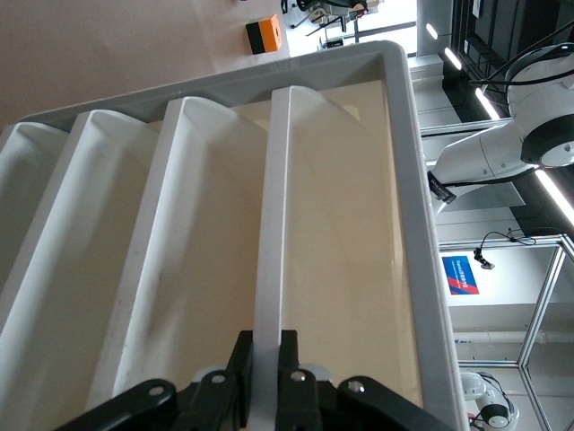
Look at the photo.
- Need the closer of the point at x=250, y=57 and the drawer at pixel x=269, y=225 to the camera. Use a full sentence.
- Looking at the point at x=250, y=57 and the drawer at pixel x=269, y=225, the camera sits closer to the drawer at pixel x=269, y=225.
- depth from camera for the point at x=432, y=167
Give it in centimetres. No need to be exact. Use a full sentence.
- The distance between the lens and the point at x=432, y=167 is 70 centimetres.
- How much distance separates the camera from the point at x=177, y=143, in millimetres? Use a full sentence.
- The camera sees the point at x=177, y=143 at a depth of 215 millimetres.
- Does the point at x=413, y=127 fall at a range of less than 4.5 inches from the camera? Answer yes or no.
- no
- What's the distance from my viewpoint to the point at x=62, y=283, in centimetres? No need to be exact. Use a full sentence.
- The z-distance from the camera to the point at x=62, y=283 is 20 centimetres.
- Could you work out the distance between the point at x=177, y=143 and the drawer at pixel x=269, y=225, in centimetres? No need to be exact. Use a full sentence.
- Going straight from the point at x=177, y=143 to the drawer at pixel x=269, y=225 covers 10 centimetres.
